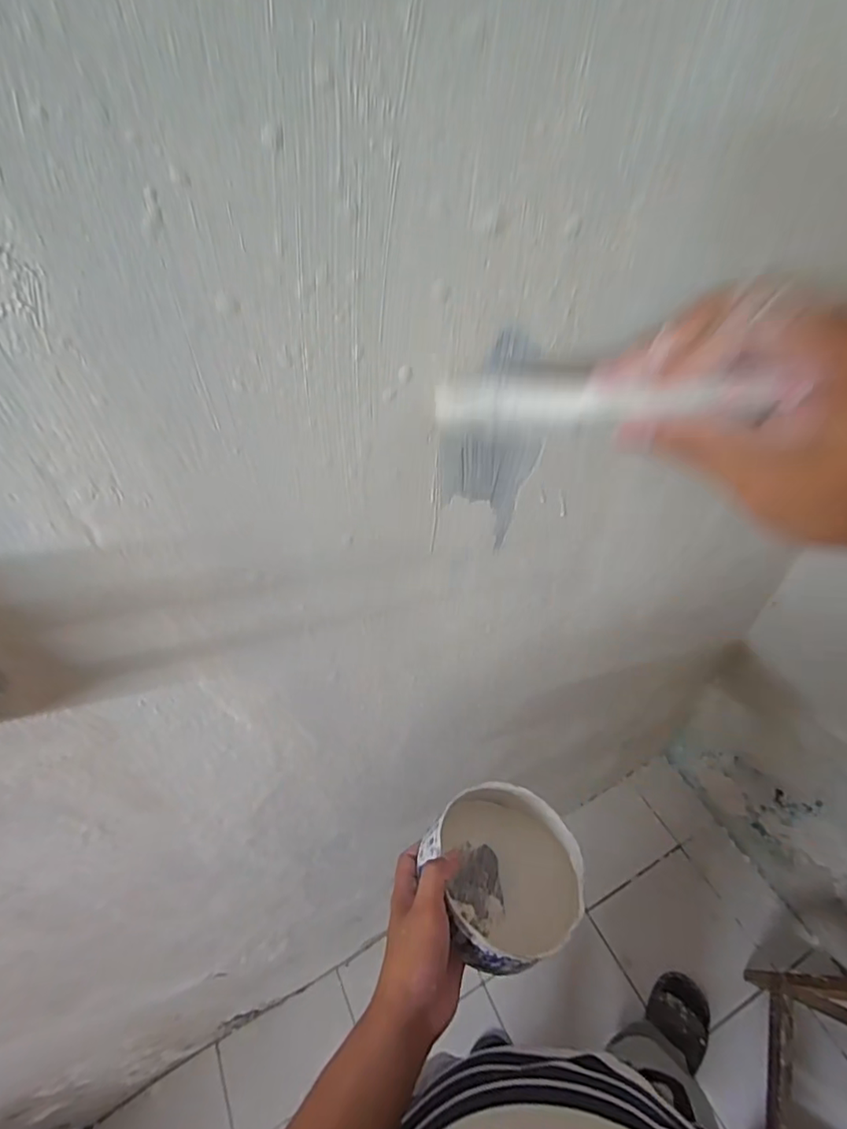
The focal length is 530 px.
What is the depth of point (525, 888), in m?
0.465
